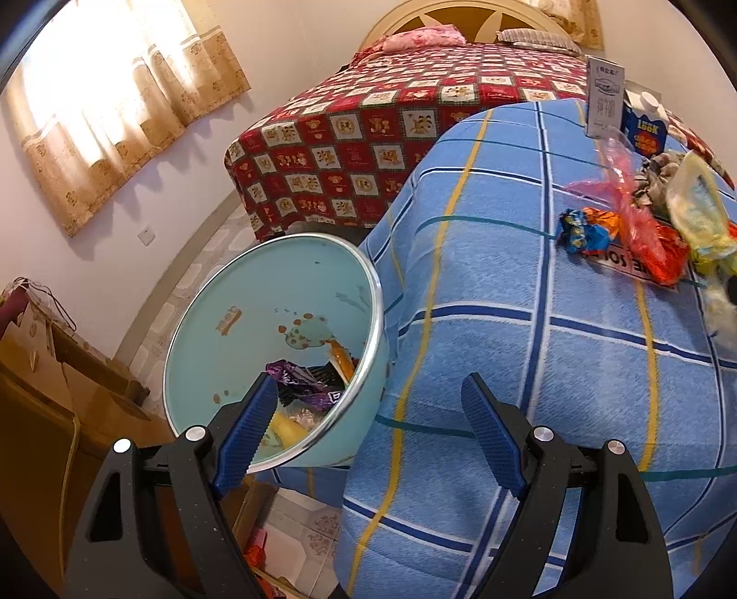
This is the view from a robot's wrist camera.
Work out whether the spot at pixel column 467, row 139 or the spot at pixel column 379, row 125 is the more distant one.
spot at pixel column 379, row 125
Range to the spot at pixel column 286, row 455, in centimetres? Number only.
14.7
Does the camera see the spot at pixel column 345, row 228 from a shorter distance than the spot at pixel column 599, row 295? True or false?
false
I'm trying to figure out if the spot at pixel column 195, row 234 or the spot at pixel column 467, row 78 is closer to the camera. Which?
spot at pixel column 467, row 78
